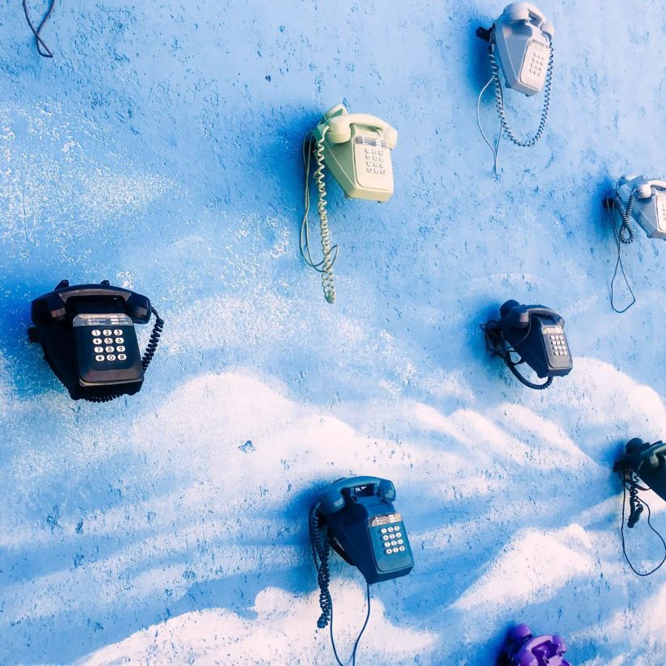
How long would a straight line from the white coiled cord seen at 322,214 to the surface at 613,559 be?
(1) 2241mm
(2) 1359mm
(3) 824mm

2

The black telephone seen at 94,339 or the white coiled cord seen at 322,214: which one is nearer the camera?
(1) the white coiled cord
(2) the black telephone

2

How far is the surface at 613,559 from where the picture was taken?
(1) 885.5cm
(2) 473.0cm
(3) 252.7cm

3

